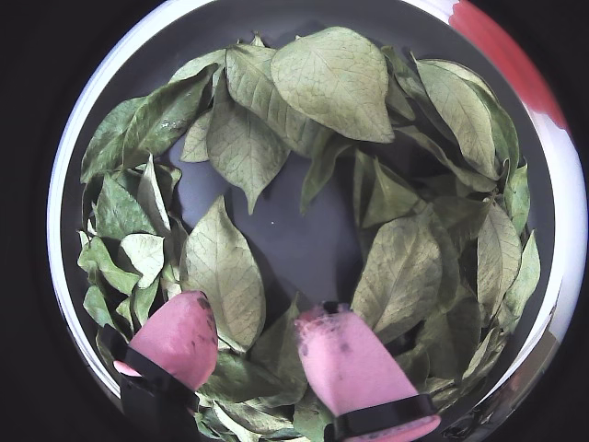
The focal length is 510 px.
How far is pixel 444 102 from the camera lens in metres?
0.126

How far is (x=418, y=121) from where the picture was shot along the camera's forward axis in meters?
0.126

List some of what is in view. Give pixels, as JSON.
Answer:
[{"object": "leaves", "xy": [336, 83]}, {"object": "bowl", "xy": [304, 245]}]

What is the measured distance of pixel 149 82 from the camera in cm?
13.7

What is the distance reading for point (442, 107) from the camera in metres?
0.126
